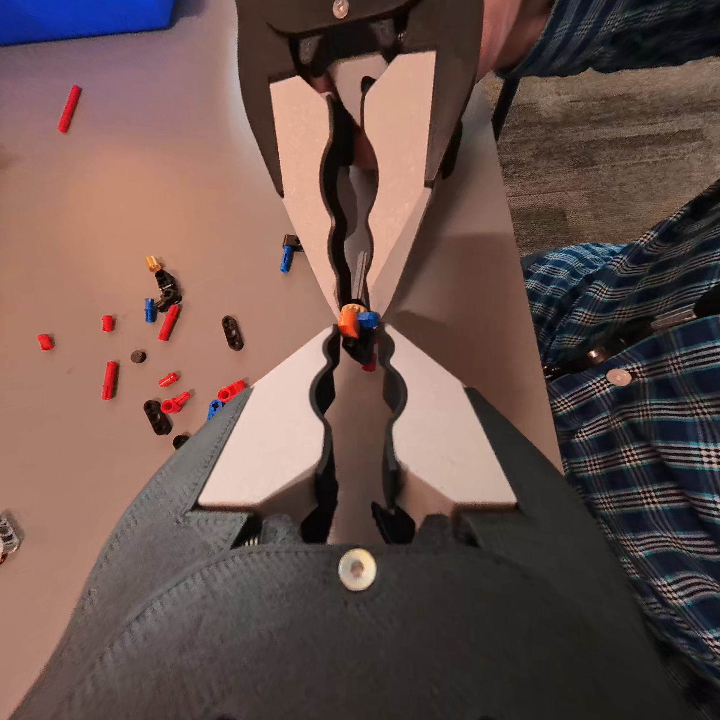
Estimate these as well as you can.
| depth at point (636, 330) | 14.7 cm |
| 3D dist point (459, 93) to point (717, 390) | 14.9 cm |
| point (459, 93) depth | 10.3 cm |
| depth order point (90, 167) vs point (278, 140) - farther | point (90, 167) |
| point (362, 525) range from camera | 15.6 cm |
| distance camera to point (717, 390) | 11.8 cm |
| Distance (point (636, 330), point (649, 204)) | 126.5 cm |
